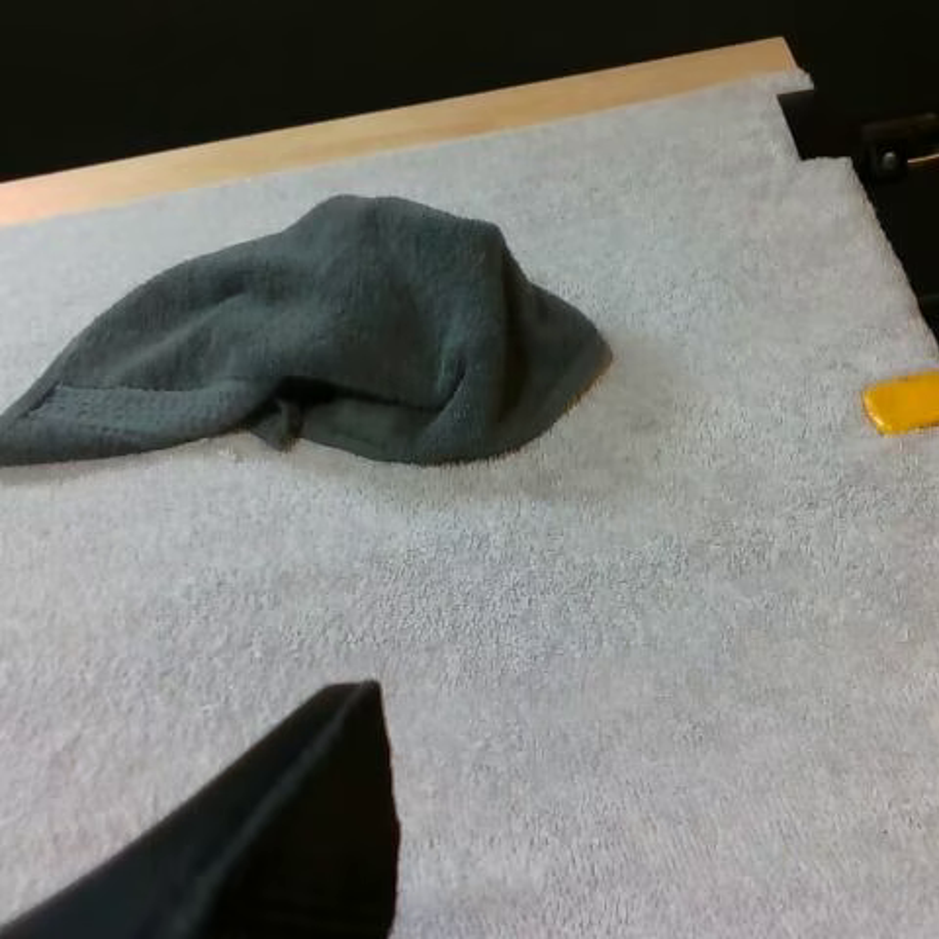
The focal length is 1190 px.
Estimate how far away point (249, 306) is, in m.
0.49
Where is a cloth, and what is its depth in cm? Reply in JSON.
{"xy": [697, 646], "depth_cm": 38.9}
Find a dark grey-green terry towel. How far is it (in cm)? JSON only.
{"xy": [380, 331], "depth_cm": 46.1}
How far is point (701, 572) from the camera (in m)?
0.41
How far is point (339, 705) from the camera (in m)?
0.10
